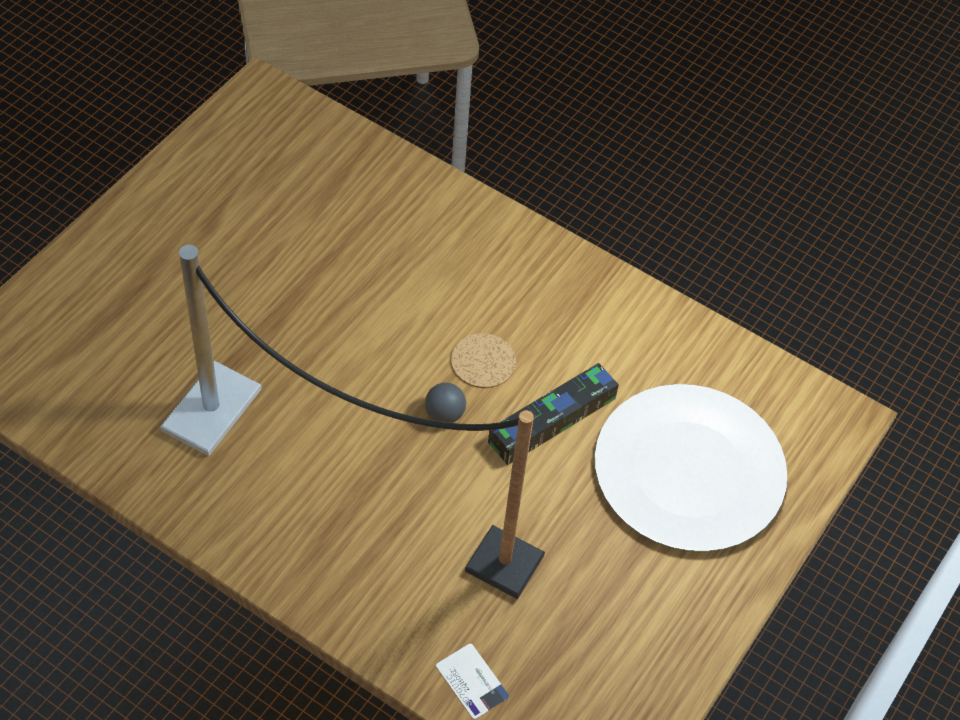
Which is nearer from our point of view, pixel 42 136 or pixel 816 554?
pixel 816 554

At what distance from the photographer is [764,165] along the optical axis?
3.594 m

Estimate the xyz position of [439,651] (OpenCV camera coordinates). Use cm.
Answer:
(-5.1, 36.5, 202.5)

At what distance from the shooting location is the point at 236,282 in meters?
2.332

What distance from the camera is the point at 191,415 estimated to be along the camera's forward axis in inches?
85.93

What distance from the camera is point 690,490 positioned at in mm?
2173

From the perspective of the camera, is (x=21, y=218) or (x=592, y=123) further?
(x=592, y=123)

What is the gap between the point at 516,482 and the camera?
1.910m

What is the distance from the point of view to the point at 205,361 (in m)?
2.090

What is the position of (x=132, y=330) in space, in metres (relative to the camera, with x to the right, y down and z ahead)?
(-0.488, -0.041, 2.274)

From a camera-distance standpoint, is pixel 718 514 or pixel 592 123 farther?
pixel 592 123

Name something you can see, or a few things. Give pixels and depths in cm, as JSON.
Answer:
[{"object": "box", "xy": [558, 410], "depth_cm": 219.3}, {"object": "card", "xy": [472, 681], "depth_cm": 200.3}]

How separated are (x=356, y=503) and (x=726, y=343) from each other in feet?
1.928

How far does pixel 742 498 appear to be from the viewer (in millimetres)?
2168

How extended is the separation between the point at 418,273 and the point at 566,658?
632mm

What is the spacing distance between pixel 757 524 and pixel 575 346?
0.369 m

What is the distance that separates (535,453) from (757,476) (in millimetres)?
301

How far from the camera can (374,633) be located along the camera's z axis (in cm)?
203.3
